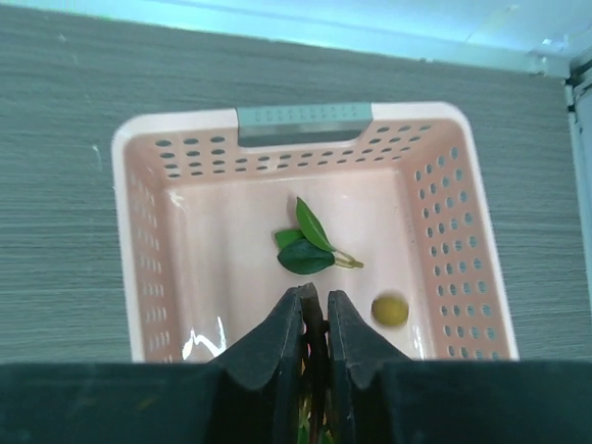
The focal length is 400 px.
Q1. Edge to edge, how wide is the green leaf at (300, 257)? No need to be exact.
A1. 32 millimeters

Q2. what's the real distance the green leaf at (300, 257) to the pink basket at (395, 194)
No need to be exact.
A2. 96 millimeters

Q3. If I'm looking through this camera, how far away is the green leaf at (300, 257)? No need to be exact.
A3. 291 millimeters

